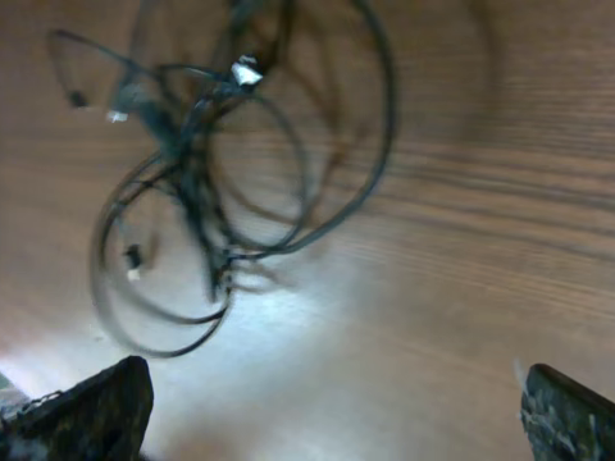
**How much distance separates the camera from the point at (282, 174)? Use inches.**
9.5 inches

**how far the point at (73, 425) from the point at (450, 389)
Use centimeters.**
17.6 centimeters

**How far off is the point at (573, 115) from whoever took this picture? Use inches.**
5.6 inches

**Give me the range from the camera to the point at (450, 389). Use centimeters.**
20.1 centimeters

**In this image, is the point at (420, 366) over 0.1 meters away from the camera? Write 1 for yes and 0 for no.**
1

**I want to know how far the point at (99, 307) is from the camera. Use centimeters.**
44.0 centimeters

